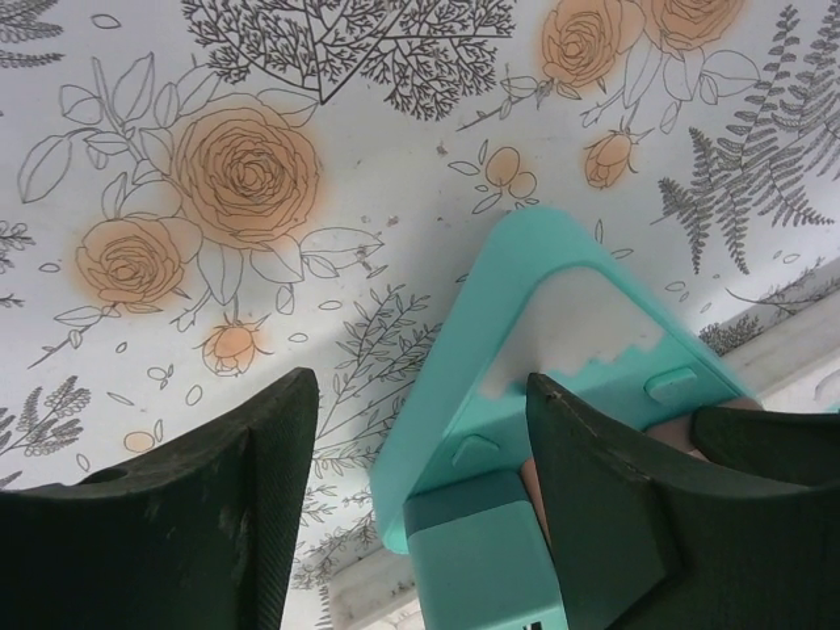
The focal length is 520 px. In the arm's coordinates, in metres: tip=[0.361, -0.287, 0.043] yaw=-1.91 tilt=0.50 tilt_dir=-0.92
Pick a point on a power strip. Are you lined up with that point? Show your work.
Power strip: at (789, 364)
Where the gripper would land: (390, 325)
Error right in the image ≈ 0.171 m
Error up in the image ≈ -0.034 m
Image right, in the arm's axes = (cos(yaw), sin(yaw)) = (cos(-1.91), sin(-1.91)) = (-0.333, -0.943)
Image up, in the arm's axes = (-sin(yaw), cos(yaw)) = (0.943, -0.333)
Move = error right × image right + error up × image up = 0.171 × (-0.333, -0.943) + (-0.034) × (0.943, -0.333) = (-0.089, -0.150) m
Target = tip + move = (0.361, -0.287) + (-0.089, -0.150) = (0.272, -0.437) m
Length of the move = √((-0.089)² + (-0.150)²) = 0.174 m
Lined up (within 0.02 m)? 0.174 ≥ 0.02, so no
